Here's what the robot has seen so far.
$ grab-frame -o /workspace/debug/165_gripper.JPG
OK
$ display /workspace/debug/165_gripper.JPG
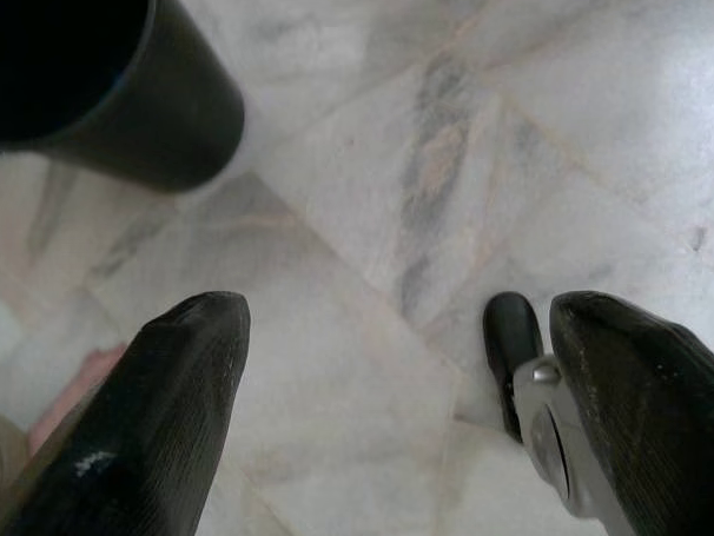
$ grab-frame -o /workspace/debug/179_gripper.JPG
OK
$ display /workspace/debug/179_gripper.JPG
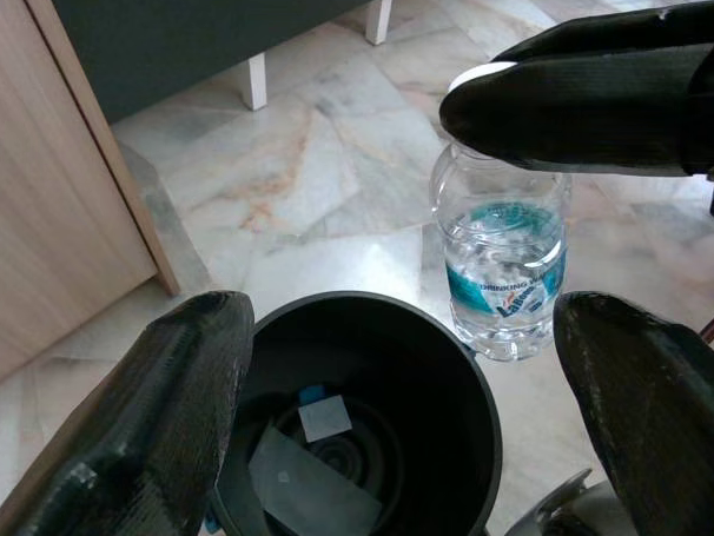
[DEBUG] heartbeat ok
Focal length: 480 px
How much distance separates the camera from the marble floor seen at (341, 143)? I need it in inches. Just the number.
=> 41.3
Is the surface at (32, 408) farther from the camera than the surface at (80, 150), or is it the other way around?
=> surface at (32, 408)
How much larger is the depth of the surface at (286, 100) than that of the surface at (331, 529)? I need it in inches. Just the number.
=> 17.5
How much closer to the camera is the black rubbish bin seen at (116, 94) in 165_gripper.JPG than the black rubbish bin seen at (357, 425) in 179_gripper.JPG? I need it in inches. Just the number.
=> 10.1
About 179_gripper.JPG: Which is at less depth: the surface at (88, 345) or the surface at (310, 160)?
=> surface at (88, 345)
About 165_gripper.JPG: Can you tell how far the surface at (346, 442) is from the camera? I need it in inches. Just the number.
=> 26.6
